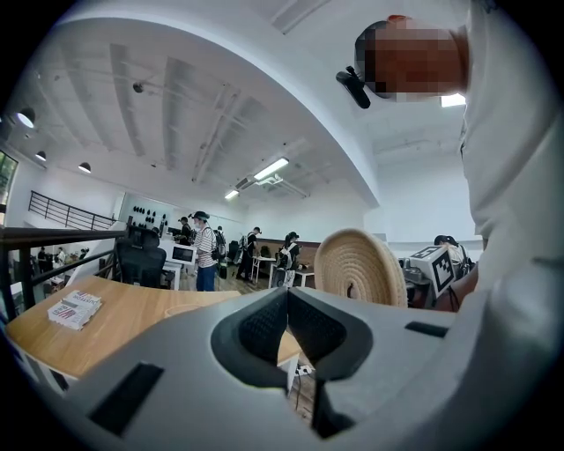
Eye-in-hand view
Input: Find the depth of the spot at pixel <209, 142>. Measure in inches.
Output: 104.1in
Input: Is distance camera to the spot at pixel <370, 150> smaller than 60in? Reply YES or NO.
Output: NO
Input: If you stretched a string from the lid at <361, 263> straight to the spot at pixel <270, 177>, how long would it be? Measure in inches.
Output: 129.7in
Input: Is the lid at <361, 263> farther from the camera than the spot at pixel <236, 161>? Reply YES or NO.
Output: NO
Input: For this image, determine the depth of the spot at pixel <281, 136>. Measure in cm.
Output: 257.5cm
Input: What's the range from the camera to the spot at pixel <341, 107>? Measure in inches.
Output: 53.0in
